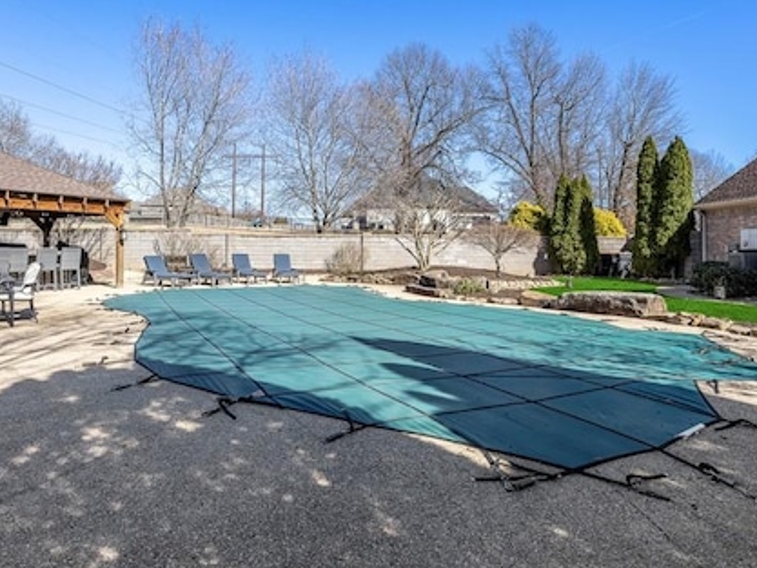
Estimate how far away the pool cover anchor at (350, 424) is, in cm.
374.9
